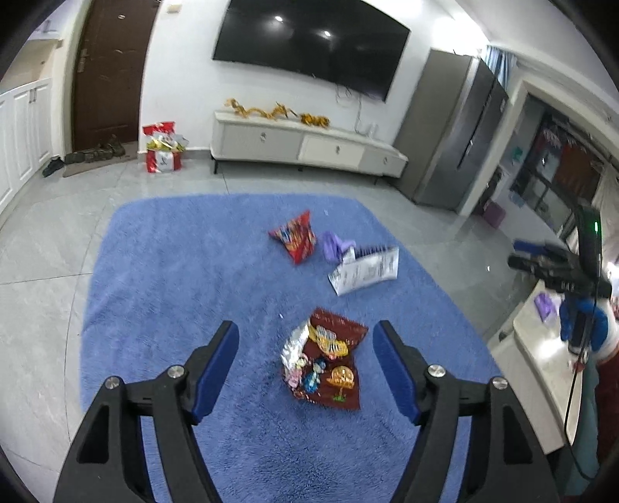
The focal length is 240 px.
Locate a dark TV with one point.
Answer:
[313, 43]

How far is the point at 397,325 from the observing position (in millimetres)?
310

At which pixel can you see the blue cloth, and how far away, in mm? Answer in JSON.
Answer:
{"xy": [186, 271], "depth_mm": 282}

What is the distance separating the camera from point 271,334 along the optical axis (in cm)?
25.2

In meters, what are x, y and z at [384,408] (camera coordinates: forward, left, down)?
(0.215, -0.087, 0.162)

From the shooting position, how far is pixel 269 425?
17.9 centimetres

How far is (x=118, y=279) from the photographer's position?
0.24 metres

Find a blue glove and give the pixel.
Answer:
(599, 327)

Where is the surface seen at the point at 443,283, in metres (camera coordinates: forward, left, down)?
(1.297, -0.859, 0.143)

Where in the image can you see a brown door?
(108, 74)

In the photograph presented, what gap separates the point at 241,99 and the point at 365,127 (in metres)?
1.21

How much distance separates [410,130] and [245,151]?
1702 mm

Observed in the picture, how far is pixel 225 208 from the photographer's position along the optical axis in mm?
401

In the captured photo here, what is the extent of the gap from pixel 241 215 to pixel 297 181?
1.46 m

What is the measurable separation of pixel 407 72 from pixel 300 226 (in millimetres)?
2485

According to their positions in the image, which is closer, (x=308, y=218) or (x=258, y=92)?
(x=308, y=218)

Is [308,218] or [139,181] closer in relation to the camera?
[308,218]

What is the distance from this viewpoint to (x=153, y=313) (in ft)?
0.74

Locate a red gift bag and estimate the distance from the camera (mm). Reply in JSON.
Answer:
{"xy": [163, 153], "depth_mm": 1299}

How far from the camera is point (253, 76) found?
4.358 feet

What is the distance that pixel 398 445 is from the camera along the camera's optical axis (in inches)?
7.13

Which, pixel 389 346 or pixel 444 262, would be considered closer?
pixel 389 346

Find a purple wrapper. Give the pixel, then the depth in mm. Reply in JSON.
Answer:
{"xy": [335, 246], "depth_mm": 403}
